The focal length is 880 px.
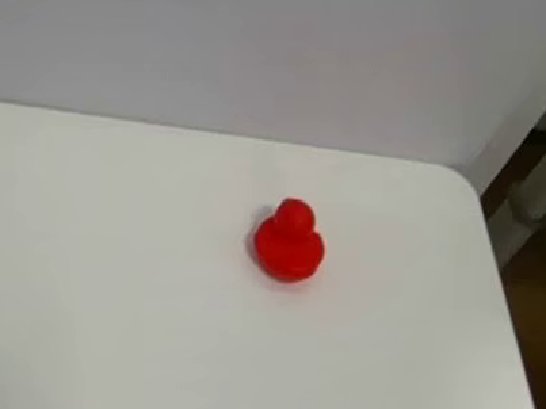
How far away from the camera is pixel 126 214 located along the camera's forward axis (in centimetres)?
60.3

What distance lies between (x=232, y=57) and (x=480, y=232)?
23.4 centimetres

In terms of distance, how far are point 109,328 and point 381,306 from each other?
187mm

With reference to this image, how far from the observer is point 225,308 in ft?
1.906

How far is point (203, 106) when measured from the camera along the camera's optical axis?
0.629 metres

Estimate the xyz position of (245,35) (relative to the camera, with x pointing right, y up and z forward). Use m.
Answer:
(-0.019, 0.111, 0.576)

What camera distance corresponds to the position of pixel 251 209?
0.638 meters

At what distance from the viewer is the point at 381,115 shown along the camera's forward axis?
65.0cm

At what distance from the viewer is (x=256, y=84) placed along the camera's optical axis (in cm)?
61.4

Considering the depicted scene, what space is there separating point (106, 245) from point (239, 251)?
0.301 feet

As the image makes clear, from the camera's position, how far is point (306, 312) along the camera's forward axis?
0.598 m

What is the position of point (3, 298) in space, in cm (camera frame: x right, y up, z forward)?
(-16.8, -5.9, 53.8)

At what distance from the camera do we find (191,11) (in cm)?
55.5

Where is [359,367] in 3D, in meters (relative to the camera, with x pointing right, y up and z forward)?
(0.052, -0.102, 0.583)

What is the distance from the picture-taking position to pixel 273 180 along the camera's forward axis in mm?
659
